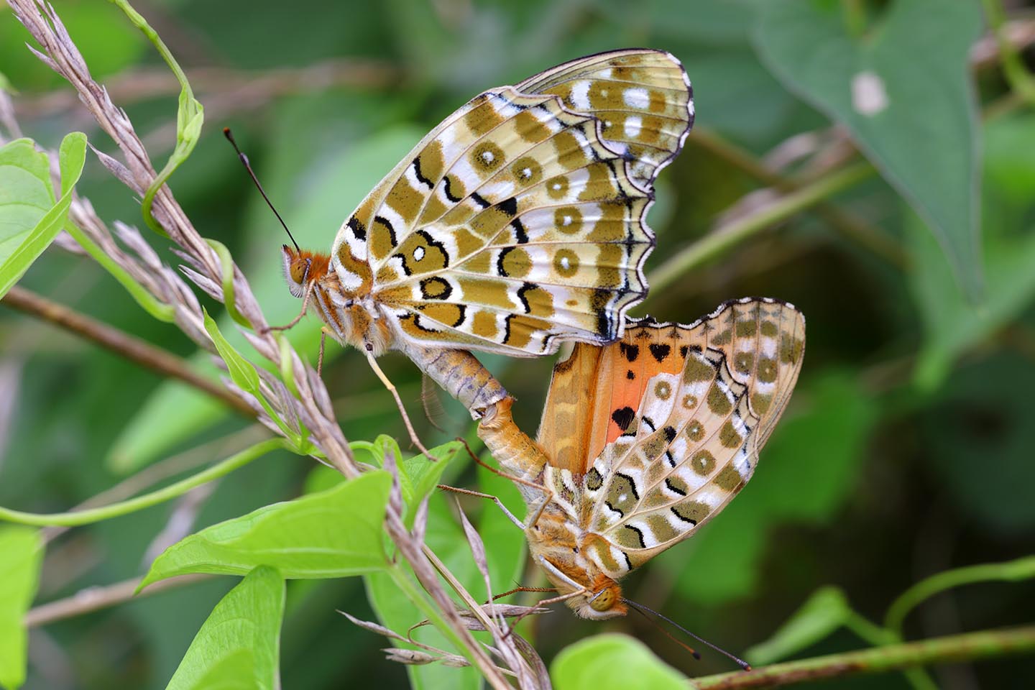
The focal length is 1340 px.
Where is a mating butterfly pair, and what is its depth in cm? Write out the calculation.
Position in the image: (548, 282)
Endpoints: (461, 108), (681, 538)
Size in the image = √((681 − 461)² + (538 − 108)²) = 483 px
True size ≈ 4.5 cm
Distance from the camera = focal length × true size / size in the image = 1340 × 4.5 / 483 = 12.5 cm
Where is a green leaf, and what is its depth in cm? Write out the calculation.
Position in the image: (265, 274)
Endpoints: (147, 463), (380, 103)
Size in the image = √((380 − 147)² + (463 − 103)²) = 429 px
True size ≈ 4.8 cm
Distance from the camera = focal length × true size / size in the image = 1340 × 4.8 / 429 = 15.0 cm
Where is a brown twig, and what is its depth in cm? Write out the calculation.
Position in the image: (223, 84)
Endpoints: (14, 106), (397, 72)
Size in the image = √((397 − 14)² + (106 − 72)²) = 385 px
True size ≈ 5.3 cm
Distance from the camera = focal length × true size / size in the image = 1340 × 5.3 / 385 = 18.4 cm
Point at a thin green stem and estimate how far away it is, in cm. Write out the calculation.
Position in the image: (754, 225)
Endpoints: (650, 280), (870, 164)
Size in the image = √((870 − 650)² + (280 − 164)²) = 249 px
True size ≈ 2.8 cm
Distance from the camera = focal length × true size / size in the image = 1340 × 2.8 / 249 = 15.1 cm
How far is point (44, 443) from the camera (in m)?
0.20
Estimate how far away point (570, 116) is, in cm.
12.3
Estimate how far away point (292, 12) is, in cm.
21.4
